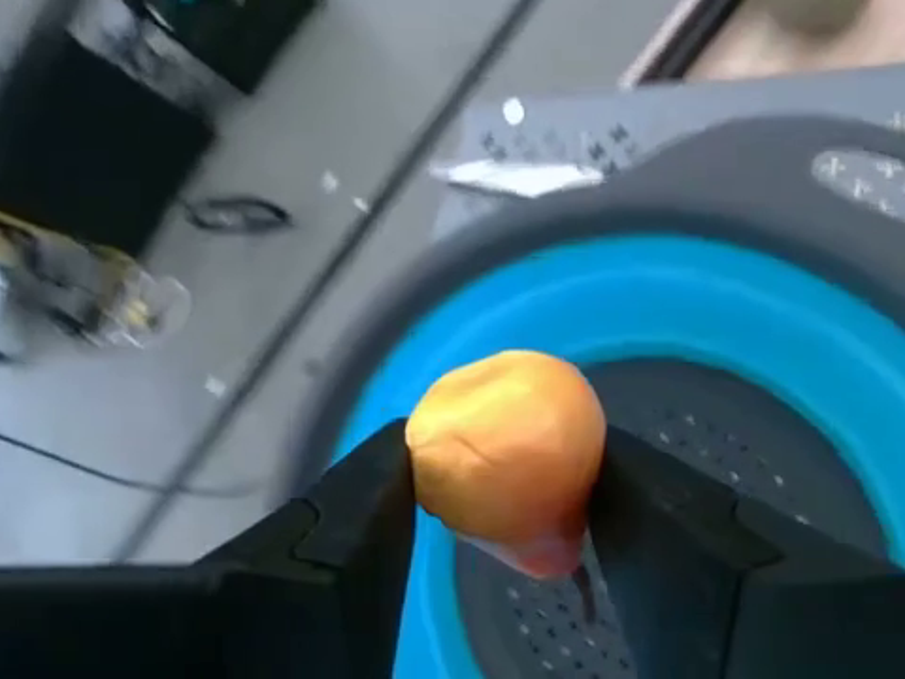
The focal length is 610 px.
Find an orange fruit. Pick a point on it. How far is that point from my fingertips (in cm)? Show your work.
Where the fingertips would meet: at (502, 452), depth ≈ 11.0 cm
Orange fruit: at (506, 453), depth ≈ 8.5 cm
Ahead = object depth - fingertip depth = 8.5 - 11.0 = -2.5 cm
Right of the fingertips ≈ -0.2 cm
Down from the fingertips ≈ -0.4 cm
Straight-line distance = √(ahead² + right² + down²) = √((-2.5)² + (-0.2)² + (-0.4)²) = 2.5 cm
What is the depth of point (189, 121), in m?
2.192
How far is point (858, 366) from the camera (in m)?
0.157
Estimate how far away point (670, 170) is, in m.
0.161
